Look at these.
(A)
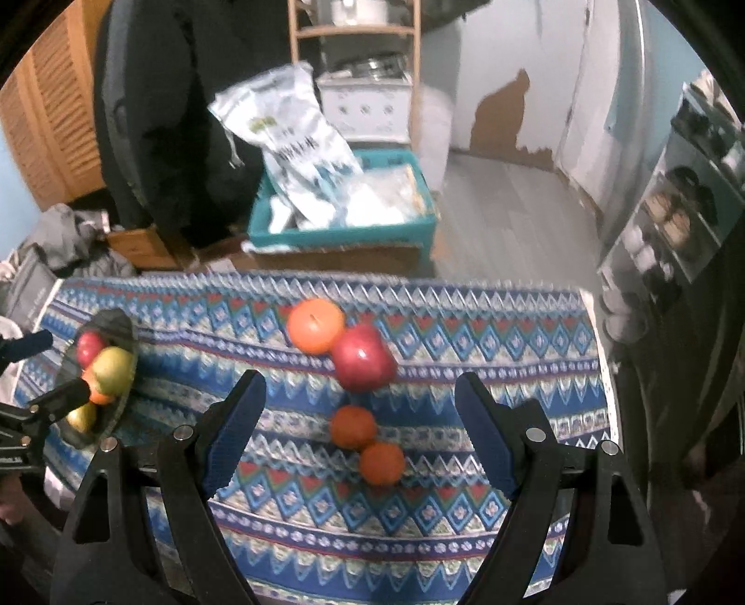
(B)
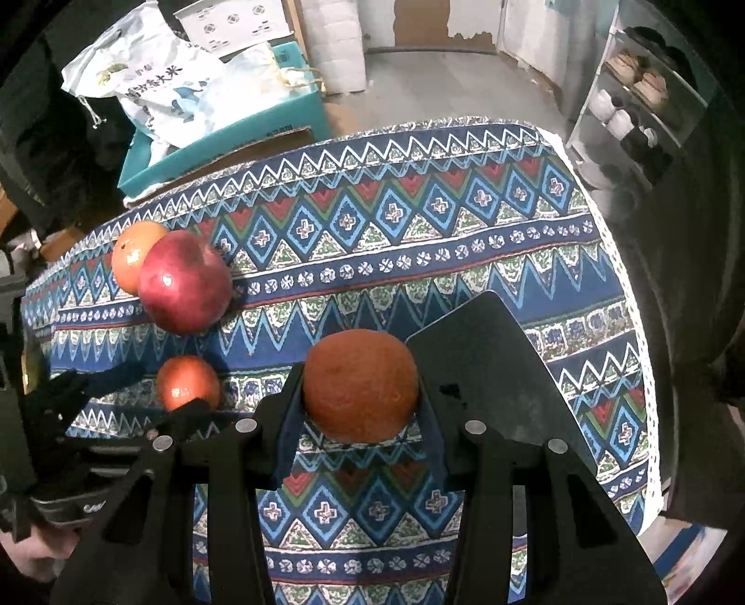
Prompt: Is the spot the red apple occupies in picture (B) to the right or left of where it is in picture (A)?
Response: left

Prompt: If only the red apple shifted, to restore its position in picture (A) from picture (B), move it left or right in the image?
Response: right

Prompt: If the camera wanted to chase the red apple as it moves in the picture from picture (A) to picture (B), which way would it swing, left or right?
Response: left

